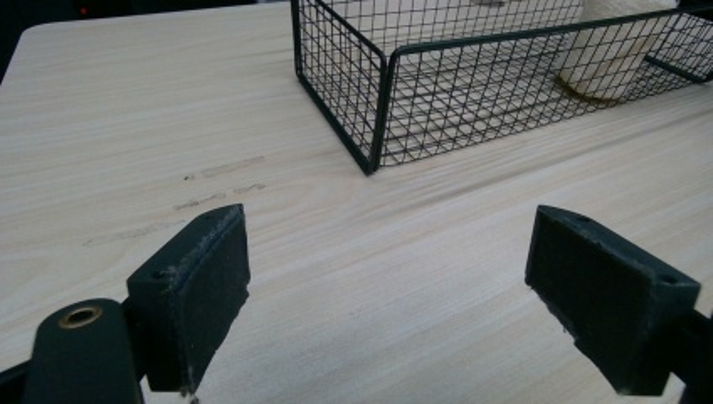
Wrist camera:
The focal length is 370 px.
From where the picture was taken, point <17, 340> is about 0.159 m away.
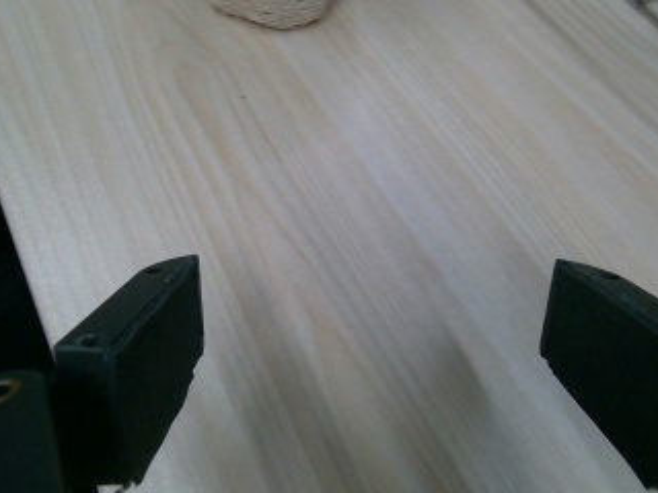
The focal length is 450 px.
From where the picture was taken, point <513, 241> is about 0.142 m away.
